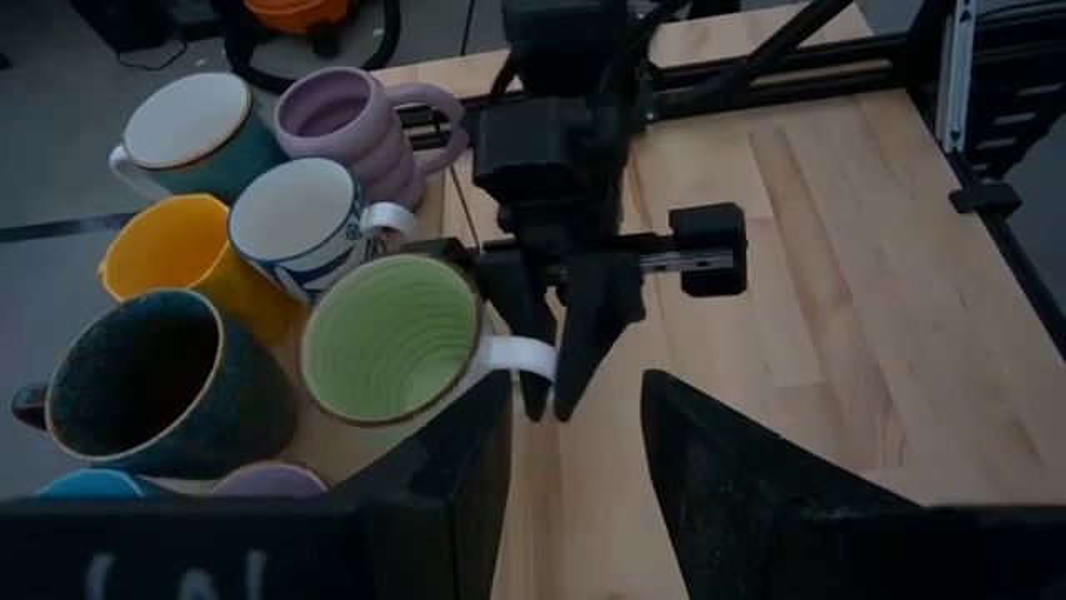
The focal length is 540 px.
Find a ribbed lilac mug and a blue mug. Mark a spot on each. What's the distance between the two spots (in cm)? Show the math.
Ribbed lilac mug: at (312, 110), depth ≈ 40.1 cm
Blue mug: at (197, 147), depth ≈ 35.6 cm
Gap in the image plane ≈ 7.1 cm
Depth gap = 40.1 − 35.6 = 4.5 cm
Straight-line distance = √(gap in the image plane² + depth gap²) = √(7.1² + 4.5²) = 8.4 cm
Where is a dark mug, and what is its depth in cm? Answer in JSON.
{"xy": [169, 400], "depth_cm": 33.9}
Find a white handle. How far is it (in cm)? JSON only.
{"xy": [135, 177], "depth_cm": 39.4}
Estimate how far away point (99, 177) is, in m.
2.123
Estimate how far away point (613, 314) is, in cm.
27.6
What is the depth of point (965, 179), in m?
0.572
